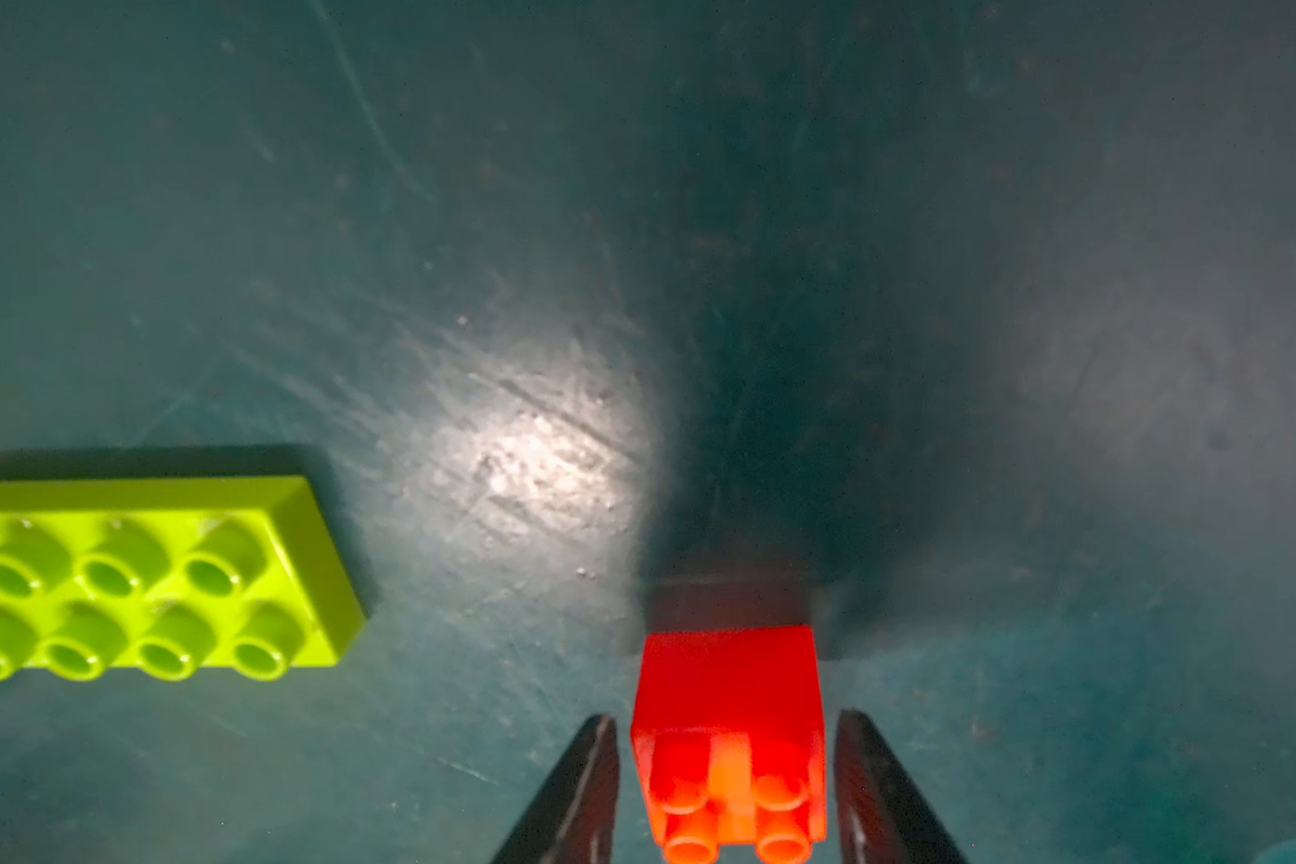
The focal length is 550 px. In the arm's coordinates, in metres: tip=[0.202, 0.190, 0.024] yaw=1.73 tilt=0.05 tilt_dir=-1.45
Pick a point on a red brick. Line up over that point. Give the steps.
Red brick: at (728, 677)
Going straight down, the gripper lands at: (712, 753)
Offset right in the image ≈ 0.002 m
Offset up in the image ≈ 0.011 m
Image right, in the arm's axes = (cos(yaw), sin(yaw)) = (cos(1.73), sin(1.73)) = (-0.159, 0.987)
Image up, in the arm's axes = (-sin(yaw), cos(yaw)) = (-0.987, -0.159)
Move = offset right × image right + offset up × image up = 0.002 × (-0.159, 0.987) + 0.011 × (-0.987, -0.159) = (-0.011, 0.000) m
New position = tip + move = (0.202, 0.190) + (-0.011, 0.000) = (0.191, 0.190) m
Length of the move = √((-0.011)² + 0.000²) = 0.011 m
Lined up already (within 0.02 m)? 0.011 < 0.02, so yes
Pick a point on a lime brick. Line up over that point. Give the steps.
Lime brick: at (128, 575)
Going straight down, the gripper lands at: (712, 753)
Offset right in the image ≈ -0.089 m
Offset up in the image ≈ 0.033 m
Image right, in the arm's axes = (cos(yaw), sin(yaw)) = (cos(1.73), sin(1.73)) = (-0.159, 0.987)
Image up, in the arm's axes = (-sin(yaw), cos(yaw)) = (-0.987, -0.159)
Move = offset right × image right + offset up × image up = -0.089 × (-0.159, 0.987) + 0.033 × (-0.987, -0.159) = (-0.018, -0.093) m
New position = tip + move = (0.202, 0.190) + (-0.018, -0.093) = (0.184, 0.097) m
Length of the move = √((-0.018)² + (-0.093)²) = 0.095 m
Lined up already (within 0.02 m)? 0.095 ≥ 0.02, so no
